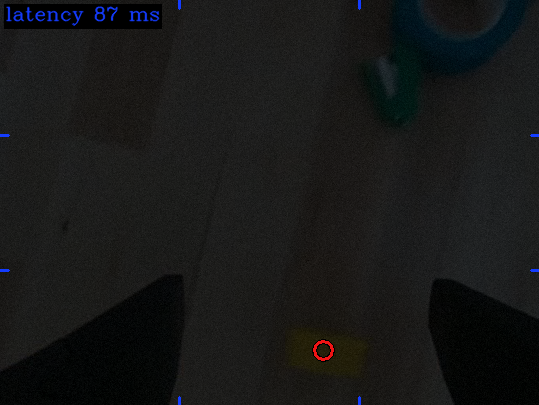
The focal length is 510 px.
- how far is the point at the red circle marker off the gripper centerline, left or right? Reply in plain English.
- Should be 0.02m to the right.
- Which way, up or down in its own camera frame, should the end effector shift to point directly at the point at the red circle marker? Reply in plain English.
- Nudge it down.
